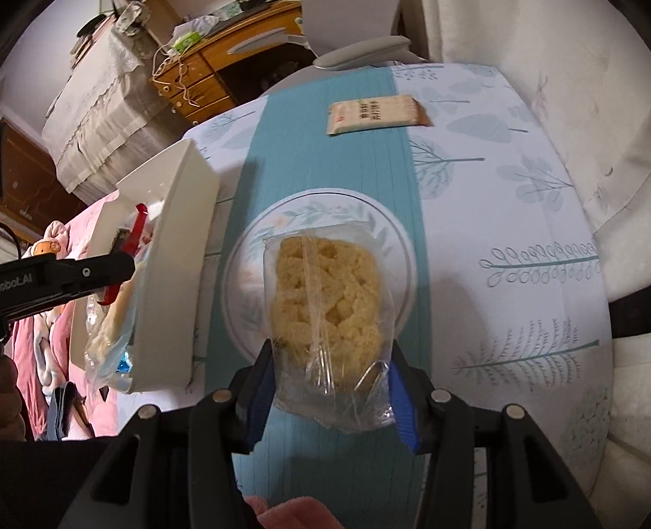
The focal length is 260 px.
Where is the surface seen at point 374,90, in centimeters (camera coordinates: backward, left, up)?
(-33.2, -7.2, 26.6)

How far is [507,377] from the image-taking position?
6.34 inches

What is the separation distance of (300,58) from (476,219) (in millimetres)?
1570

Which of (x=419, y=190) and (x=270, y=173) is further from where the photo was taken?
(x=270, y=173)

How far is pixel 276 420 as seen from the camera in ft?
0.678

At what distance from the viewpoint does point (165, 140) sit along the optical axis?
1.149 m

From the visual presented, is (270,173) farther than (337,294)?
Yes

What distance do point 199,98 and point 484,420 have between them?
1.469 metres

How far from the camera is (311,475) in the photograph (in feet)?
0.584

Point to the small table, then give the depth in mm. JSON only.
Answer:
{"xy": [500, 196], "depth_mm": 217}

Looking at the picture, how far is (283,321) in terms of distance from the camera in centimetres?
11.4

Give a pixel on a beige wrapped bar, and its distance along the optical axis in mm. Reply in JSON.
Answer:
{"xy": [371, 113], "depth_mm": 293}

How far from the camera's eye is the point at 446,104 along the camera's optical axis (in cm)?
28.2

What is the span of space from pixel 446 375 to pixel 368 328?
121mm

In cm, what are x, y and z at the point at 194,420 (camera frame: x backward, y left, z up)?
(-6.3, 4.1, -4.7)

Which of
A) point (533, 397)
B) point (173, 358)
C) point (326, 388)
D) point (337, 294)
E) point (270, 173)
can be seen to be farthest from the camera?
point (270, 173)

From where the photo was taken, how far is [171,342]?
0.748 ft

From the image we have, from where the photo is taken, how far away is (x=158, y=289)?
0.723 ft

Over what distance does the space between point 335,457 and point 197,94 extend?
1.445m
